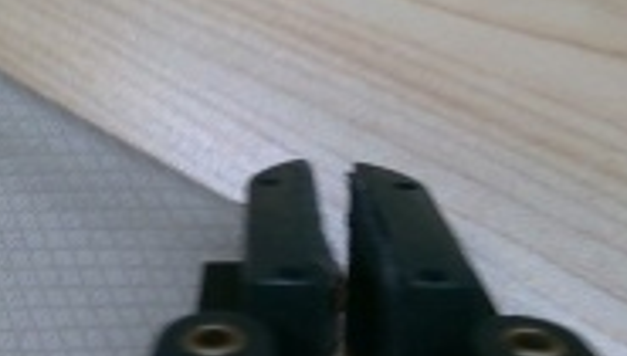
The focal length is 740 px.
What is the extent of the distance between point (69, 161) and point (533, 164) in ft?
0.257

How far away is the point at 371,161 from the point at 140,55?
0.047 m

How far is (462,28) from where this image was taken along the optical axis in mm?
139

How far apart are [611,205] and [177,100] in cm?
7.5

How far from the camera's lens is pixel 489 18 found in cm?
14.1

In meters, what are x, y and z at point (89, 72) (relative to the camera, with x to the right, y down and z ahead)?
(-0.041, -0.019, 0.133)

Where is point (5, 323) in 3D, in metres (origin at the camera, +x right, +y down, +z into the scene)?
(-0.048, 0.023, 0.110)

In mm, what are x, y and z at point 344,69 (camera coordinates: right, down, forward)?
(5, -19, 134)

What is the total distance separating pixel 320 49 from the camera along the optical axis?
0.136m

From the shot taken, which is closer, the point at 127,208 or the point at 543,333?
the point at 543,333

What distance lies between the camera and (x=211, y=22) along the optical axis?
0.139 meters

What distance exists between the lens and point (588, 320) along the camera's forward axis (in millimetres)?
114

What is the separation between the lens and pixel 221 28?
0.453 ft

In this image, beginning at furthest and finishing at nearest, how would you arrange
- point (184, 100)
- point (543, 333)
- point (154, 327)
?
point (184, 100), point (154, 327), point (543, 333)

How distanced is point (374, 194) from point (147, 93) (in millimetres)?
59

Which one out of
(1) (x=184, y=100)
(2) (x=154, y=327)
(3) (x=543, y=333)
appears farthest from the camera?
(1) (x=184, y=100)

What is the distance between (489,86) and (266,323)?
78 mm

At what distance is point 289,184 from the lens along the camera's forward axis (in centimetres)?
9.2

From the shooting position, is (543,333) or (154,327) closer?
(543,333)

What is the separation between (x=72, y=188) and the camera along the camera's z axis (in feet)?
0.398

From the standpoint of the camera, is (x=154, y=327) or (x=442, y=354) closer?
(x=442, y=354)

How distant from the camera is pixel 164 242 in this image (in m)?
0.114
